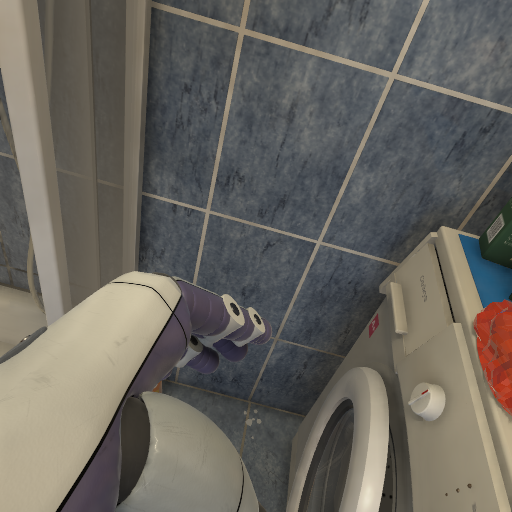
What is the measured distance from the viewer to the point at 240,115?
2.292 feet

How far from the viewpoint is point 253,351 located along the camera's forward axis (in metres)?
1.127

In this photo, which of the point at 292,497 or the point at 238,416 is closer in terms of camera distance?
the point at 292,497

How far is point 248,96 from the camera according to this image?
2.217ft

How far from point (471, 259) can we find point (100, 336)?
63.6 centimetres

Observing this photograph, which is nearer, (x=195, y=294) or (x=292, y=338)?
(x=195, y=294)

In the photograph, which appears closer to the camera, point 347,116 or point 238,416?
point 347,116

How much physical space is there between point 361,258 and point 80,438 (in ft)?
2.698

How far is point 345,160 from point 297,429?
0.878m

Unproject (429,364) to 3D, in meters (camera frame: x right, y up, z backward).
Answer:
(0.228, -0.143, -0.555)

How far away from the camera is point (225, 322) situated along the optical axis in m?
0.173

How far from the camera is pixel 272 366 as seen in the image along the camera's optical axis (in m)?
1.159

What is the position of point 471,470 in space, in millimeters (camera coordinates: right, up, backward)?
(219, -218, -430)

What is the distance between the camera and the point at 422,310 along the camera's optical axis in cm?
62.2

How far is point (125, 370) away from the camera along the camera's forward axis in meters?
0.096

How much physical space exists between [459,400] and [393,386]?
0.181 m

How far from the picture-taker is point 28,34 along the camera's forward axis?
346 millimetres

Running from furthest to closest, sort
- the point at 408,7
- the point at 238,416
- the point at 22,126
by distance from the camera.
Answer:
the point at 238,416
the point at 408,7
the point at 22,126

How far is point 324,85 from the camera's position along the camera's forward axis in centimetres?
64.6

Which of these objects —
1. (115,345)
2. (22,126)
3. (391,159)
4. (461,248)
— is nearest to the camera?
(115,345)

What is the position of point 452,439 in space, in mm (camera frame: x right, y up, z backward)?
(218, -203, -468)

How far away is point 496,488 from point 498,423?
0.205 feet

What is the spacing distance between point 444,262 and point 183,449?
62.0cm
